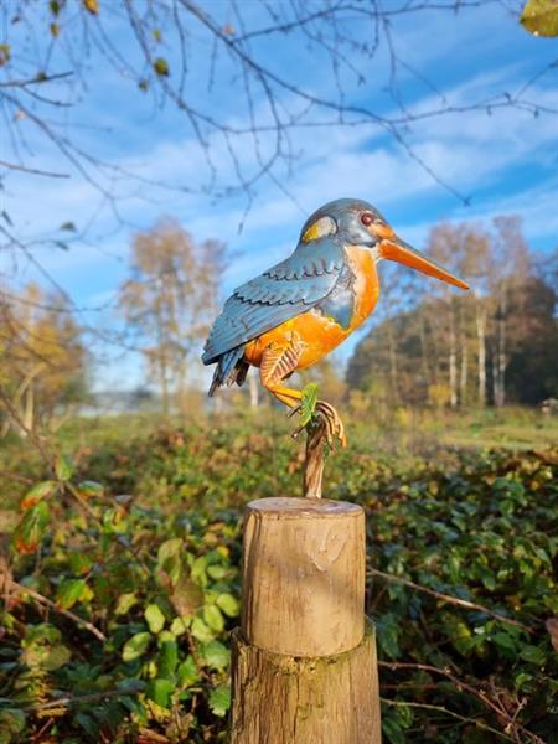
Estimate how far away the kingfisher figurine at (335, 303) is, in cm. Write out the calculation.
Endpoints: (208, 394), (413, 248)
True span: about 20.7 cm
Span in pixels = sqrt((413 - 208)^2 + (394 - 248)^2) = 252 px
Focal length: about 500 px
Depth = focal length * true span / span in pixels = 500 * 20.7 / 252 = 41.1 cm
